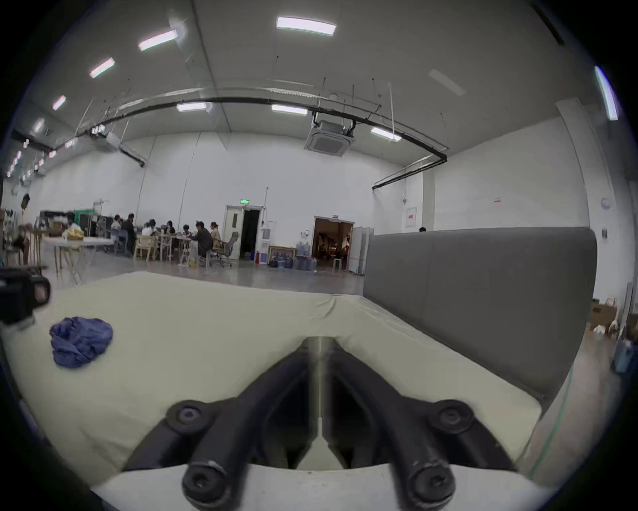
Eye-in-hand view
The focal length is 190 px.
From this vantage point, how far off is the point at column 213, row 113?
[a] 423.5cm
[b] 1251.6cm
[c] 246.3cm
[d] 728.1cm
[a]
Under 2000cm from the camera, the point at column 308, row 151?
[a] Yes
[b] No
[a]
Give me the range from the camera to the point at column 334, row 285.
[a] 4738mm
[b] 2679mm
[a]
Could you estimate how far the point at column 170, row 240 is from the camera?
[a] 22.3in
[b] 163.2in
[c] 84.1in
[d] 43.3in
[b]
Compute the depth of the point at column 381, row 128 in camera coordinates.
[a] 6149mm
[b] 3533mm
[b]
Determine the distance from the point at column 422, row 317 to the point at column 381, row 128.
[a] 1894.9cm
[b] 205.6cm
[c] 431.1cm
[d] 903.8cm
[c]
